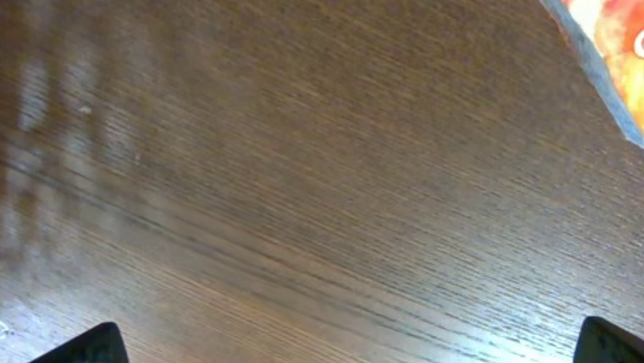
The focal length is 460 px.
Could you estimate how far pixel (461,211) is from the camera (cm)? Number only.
17.5

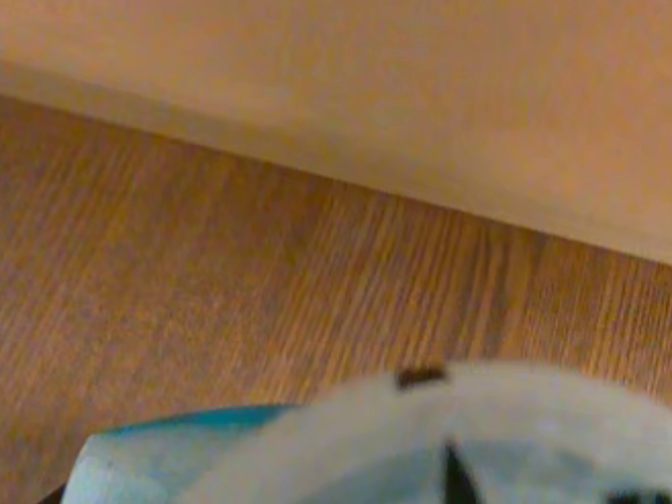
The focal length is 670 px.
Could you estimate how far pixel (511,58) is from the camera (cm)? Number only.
17.0

